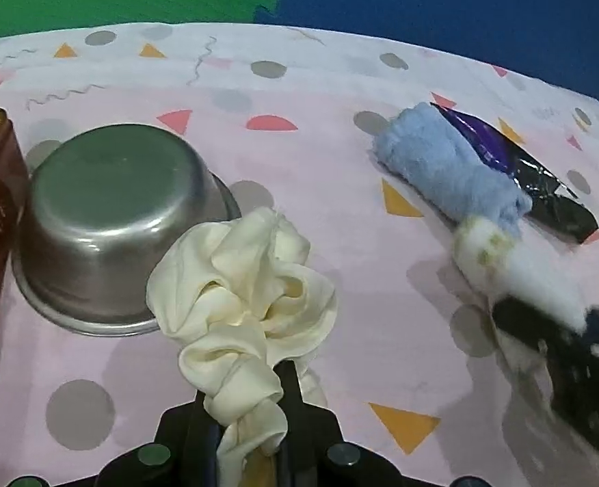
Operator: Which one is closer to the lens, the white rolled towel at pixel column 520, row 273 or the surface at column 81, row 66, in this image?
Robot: the white rolled towel at pixel column 520, row 273
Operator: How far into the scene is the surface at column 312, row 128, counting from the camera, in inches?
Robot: 11.9in
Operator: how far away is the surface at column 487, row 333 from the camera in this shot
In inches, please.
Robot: 8.6in
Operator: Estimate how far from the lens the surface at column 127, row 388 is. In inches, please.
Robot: 6.4in
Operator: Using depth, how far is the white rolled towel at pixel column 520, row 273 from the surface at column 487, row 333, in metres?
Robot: 0.046m
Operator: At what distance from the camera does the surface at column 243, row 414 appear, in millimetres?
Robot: 94mm
